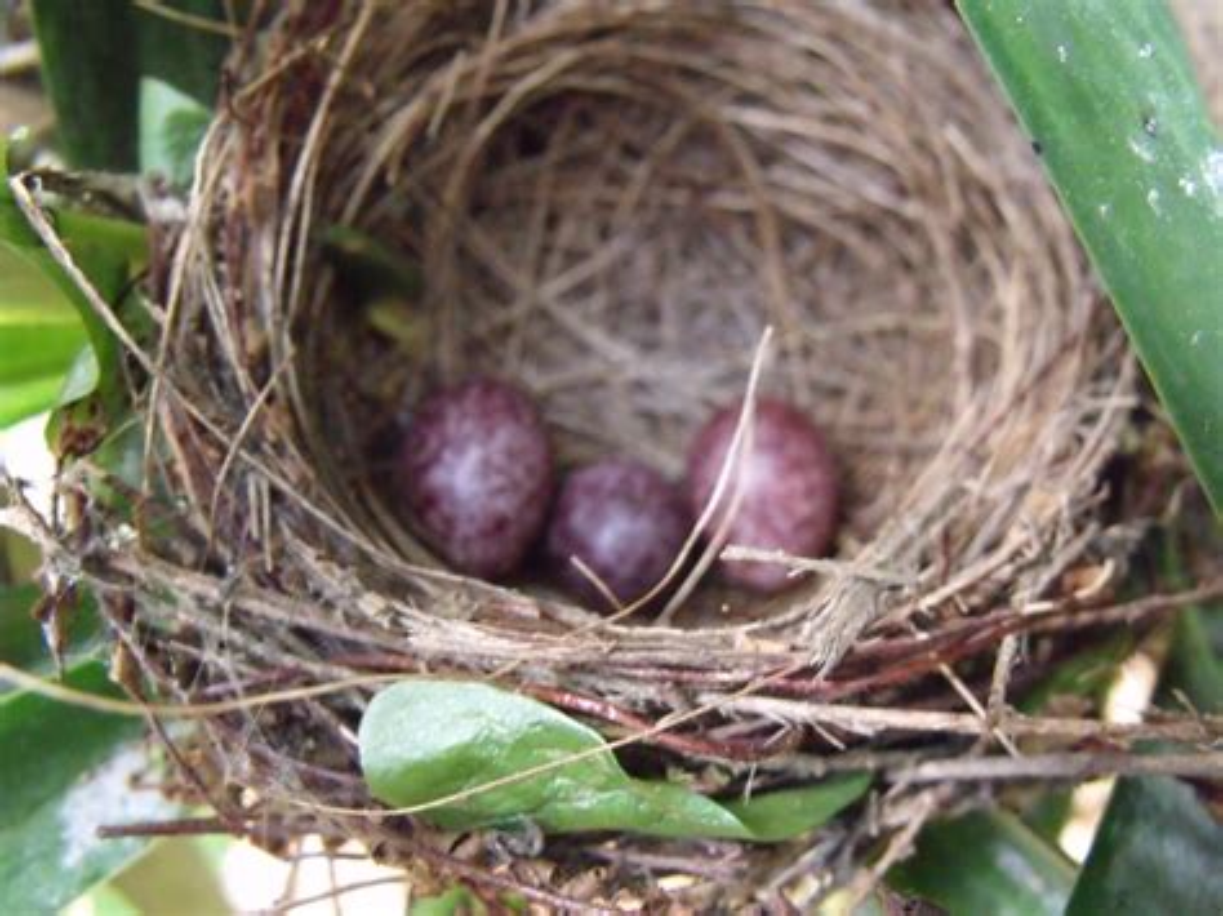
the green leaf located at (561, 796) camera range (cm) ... 20.7
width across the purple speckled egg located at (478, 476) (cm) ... 1.6
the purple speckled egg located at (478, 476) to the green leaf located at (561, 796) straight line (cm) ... 5.5
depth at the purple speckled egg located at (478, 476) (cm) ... 25.4
